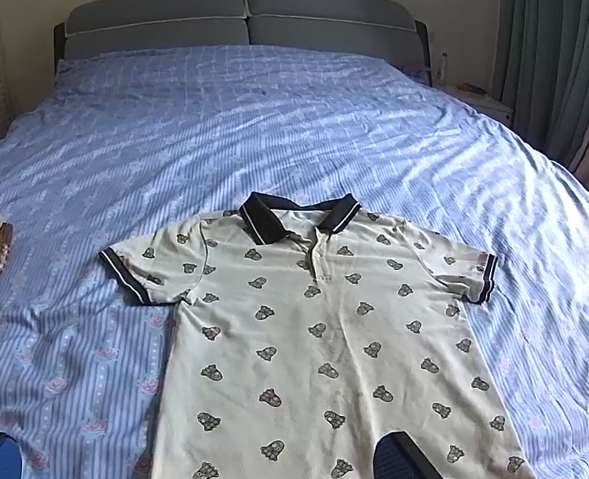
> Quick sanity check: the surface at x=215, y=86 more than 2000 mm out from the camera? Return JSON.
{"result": false}
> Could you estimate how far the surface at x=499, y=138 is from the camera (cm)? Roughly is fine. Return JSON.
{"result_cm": 129}
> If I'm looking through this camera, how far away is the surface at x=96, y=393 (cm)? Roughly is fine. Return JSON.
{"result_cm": 36}
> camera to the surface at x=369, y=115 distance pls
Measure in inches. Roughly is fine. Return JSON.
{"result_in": 48}
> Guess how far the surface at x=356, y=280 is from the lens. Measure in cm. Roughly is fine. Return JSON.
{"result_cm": 55}
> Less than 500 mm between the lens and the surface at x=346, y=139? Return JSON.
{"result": false}
